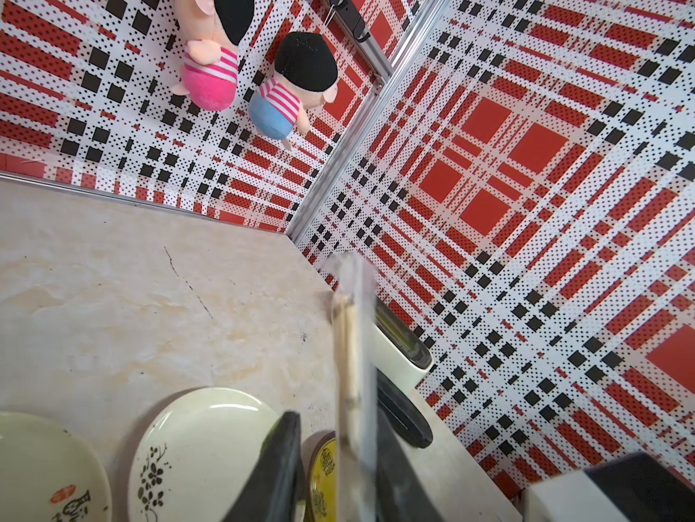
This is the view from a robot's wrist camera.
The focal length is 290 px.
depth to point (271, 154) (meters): 0.650
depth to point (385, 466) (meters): 0.068
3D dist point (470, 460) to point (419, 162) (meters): 0.561
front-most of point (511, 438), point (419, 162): point (511, 438)
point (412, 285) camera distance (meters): 0.684
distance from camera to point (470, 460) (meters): 0.520
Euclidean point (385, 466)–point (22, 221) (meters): 0.458
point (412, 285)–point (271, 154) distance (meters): 0.424
